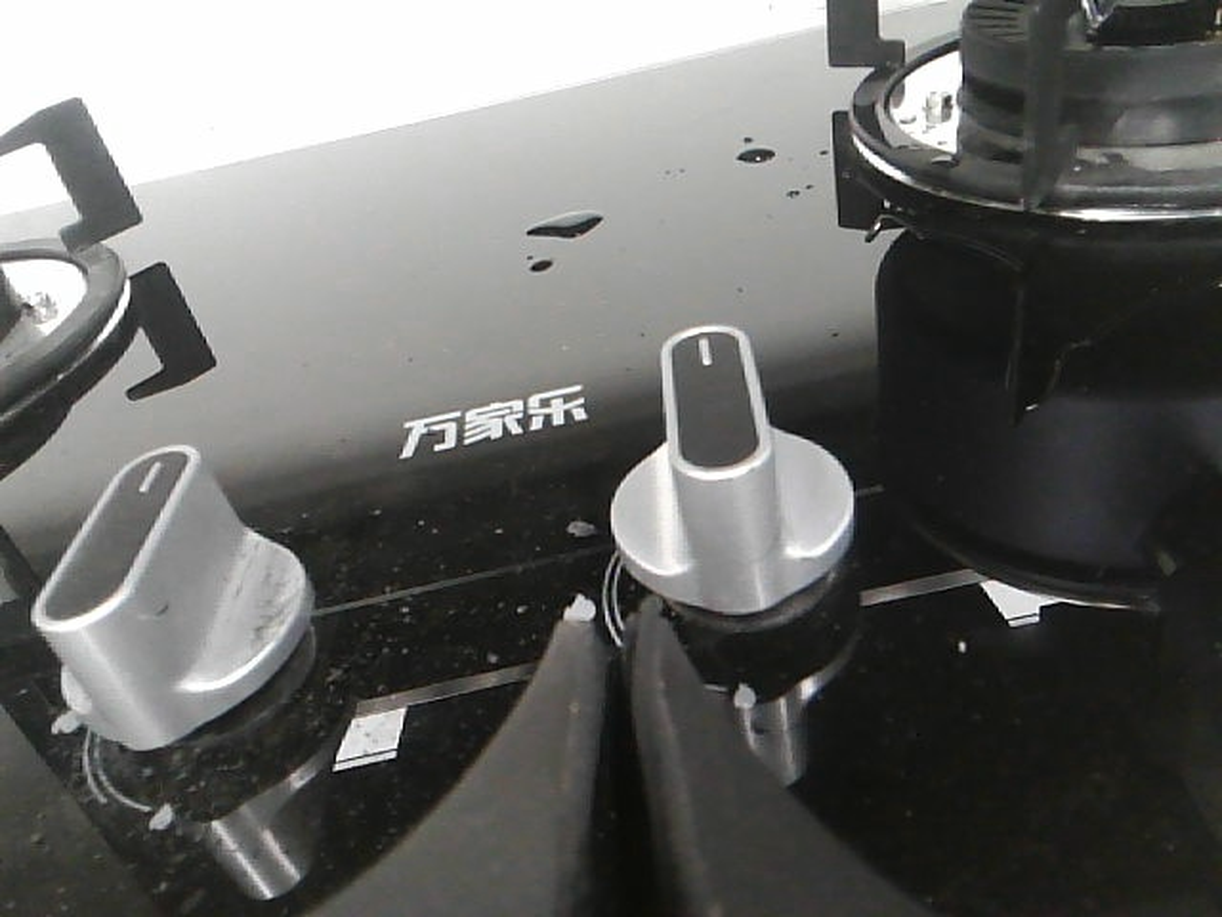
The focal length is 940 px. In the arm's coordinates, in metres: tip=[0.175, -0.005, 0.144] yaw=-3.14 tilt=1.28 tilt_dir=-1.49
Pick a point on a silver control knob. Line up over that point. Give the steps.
Silver control knob: at (728, 497)
Going straight down, the gripper lands at: (665, 844)
Gap right in the picture ≈ 0.017 m
Gap up in the picture ≈ 0.034 m
Picture right, in the arm's axes = (cos(yaw), sin(yaw)) = (cos(-3.14), sin(-3.14)) = (-1.000, -0.002)
Picture up, in the arm's axes = (-sin(yaw), cos(yaw)) = (0.002, -1.000)
Move = gap right × picture right + gap up × picture up = 0.017 × (-1.000, -0.002) + 0.034 × (0.002, -1.000) = (-0.017, -0.034) m
Target = tip + move = (0.175, -0.005) + (-0.017, -0.034) = (0.158, -0.039) m
Length of the move = √((-0.017)² + (-0.034)²) = 0.038 m
Lined up already (within 0.02 m)? 0.038 ≥ 0.02, so no
